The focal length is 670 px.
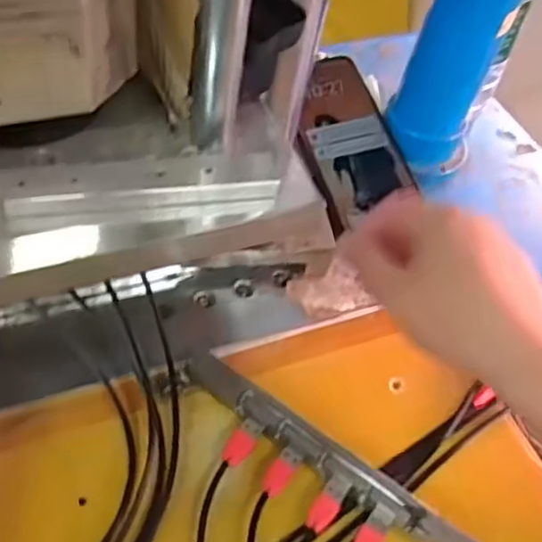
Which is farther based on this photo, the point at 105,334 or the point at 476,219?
the point at 105,334

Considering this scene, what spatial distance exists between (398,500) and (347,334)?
0.112 meters

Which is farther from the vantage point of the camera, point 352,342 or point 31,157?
point 352,342

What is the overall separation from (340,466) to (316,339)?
0.090m

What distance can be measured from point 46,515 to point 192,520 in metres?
0.079

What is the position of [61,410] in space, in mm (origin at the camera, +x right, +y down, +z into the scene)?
(-128, 85, 401)

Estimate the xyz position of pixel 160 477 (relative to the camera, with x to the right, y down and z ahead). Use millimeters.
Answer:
(-63, 117, 377)

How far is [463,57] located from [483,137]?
0.422 feet

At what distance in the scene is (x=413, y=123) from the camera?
0.546 metres

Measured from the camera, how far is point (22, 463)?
377 mm

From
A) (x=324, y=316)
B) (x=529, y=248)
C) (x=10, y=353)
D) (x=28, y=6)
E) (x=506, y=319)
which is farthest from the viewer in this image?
(x=529, y=248)

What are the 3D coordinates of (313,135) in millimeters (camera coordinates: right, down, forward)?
(34, -108, 534)

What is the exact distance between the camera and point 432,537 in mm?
365

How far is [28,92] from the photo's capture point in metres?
0.296

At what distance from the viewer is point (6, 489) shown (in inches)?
14.39

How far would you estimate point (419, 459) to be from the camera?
41.5 centimetres

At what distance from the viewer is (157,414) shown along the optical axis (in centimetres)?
39.1

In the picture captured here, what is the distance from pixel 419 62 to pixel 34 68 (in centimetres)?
32.3

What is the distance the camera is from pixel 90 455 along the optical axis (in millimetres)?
384

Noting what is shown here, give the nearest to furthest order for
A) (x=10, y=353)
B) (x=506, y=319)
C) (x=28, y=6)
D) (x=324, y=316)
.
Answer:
(x=28, y=6), (x=506, y=319), (x=10, y=353), (x=324, y=316)

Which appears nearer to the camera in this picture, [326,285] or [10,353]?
[10,353]

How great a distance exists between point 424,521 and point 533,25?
0.813 meters

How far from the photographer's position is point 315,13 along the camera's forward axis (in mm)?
414
